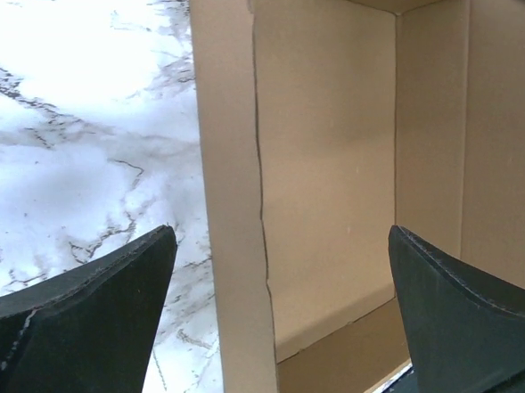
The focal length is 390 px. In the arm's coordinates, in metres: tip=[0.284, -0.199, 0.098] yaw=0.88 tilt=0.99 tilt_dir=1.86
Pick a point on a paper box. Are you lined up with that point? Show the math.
Paper box: at (327, 145)
Where the gripper would land if lowered straight down: (184, 207)
Error right in the image ≈ 0.108 m
Error up in the image ≈ 0.035 m
Image right, in the arm's axes = (cos(yaw), sin(yaw)) = (cos(0.88), sin(0.88)) = (0.637, 0.771)
Image up, in the arm's axes = (-sin(yaw), cos(yaw)) = (-0.771, 0.637)
Move = error right · image right + error up · image up = 0.108 · (0.637, 0.771) + 0.035 · (-0.771, 0.637) = (0.042, 0.106) m
Goal = tip + move = (0.284, -0.199) + (0.042, 0.106) = (0.326, -0.093) m
Length of the move = √(0.042² + 0.106²) = 0.114 m
Lined up (within 0.02 m)? 0.114 ≥ 0.02, so no
